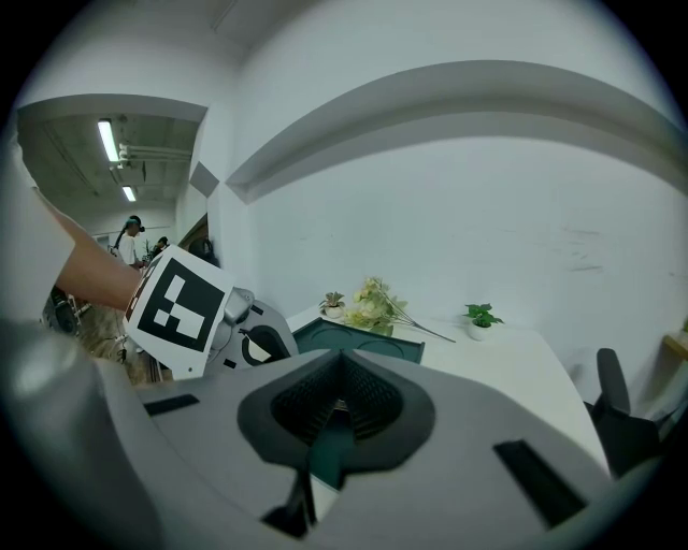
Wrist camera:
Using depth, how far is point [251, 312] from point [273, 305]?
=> approximately 91 centimetres
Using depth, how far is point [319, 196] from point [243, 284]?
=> approximately 83 centimetres
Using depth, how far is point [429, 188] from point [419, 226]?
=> approximately 12 centimetres
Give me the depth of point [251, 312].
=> approximately 16 centimetres
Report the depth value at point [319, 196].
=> approximately 64 centimetres
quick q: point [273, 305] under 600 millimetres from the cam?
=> no
